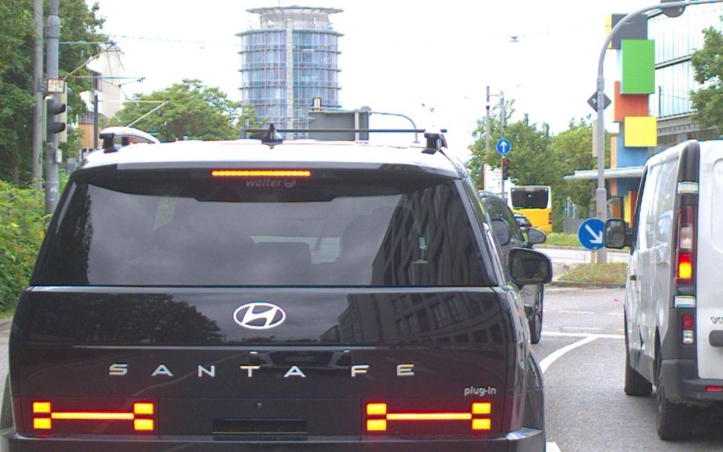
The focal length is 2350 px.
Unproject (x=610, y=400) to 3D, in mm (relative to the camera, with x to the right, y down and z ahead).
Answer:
(1930, 1339, 18209)

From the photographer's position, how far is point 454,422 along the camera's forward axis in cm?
732

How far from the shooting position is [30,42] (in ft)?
222

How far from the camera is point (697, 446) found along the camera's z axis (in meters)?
15.0

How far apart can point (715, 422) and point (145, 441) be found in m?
7.99

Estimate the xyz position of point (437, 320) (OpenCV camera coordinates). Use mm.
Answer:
(237, 294, 7372)

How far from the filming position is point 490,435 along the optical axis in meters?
7.44

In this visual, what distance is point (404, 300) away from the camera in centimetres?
738

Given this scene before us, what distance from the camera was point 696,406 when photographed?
46.7 feet

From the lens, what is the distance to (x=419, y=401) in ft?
23.9

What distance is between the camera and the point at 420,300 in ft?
24.1

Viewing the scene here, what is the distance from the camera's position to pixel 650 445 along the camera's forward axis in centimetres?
1503

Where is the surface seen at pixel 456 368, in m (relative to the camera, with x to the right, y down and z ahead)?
(0.30, 0.45, 7.45)
